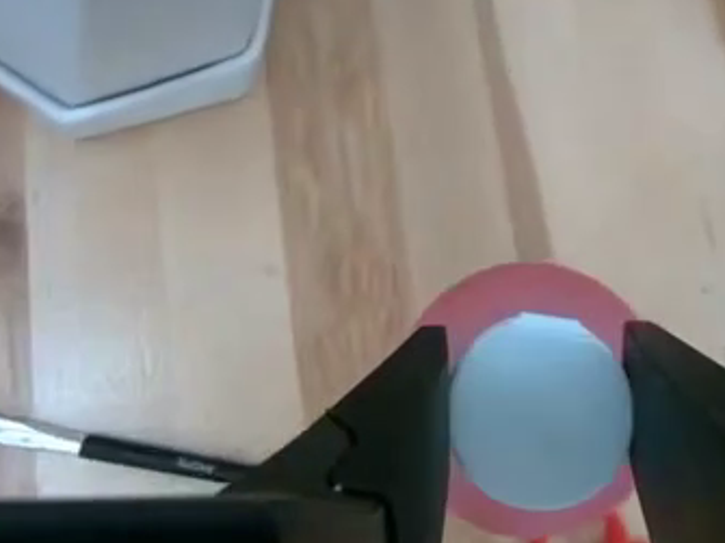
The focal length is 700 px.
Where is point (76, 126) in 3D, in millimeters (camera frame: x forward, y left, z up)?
(261, 98, 51)

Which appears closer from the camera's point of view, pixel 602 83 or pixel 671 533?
pixel 671 533

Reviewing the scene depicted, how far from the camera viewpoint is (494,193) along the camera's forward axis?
283 millimetres

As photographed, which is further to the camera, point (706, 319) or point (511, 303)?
point (706, 319)

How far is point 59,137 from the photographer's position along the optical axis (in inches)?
10.88

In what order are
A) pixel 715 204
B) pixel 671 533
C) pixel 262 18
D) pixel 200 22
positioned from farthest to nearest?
pixel 715 204, pixel 262 18, pixel 200 22, pixel 671 533

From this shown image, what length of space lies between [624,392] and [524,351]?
1.5cm

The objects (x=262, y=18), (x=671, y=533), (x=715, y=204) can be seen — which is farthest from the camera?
(x=715, y=204)

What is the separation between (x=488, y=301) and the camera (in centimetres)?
10.1

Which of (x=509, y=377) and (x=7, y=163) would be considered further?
(x=7, y=163)

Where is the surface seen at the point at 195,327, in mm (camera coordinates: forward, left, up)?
(267, 59, -20)

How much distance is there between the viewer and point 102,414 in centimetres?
26.0

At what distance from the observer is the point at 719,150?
294 mm

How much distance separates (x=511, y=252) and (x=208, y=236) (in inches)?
4.60

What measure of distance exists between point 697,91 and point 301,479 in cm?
30.1

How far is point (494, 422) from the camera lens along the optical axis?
0.095 m

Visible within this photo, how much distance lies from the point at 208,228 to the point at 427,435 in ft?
0.678

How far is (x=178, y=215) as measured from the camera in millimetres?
274

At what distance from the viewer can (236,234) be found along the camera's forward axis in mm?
274

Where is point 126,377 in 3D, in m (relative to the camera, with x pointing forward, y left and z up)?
(0.263, 0.081, -0.037)

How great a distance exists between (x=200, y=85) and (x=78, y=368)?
0.108 metres

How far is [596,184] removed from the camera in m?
0.287

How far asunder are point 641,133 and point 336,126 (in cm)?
13.3
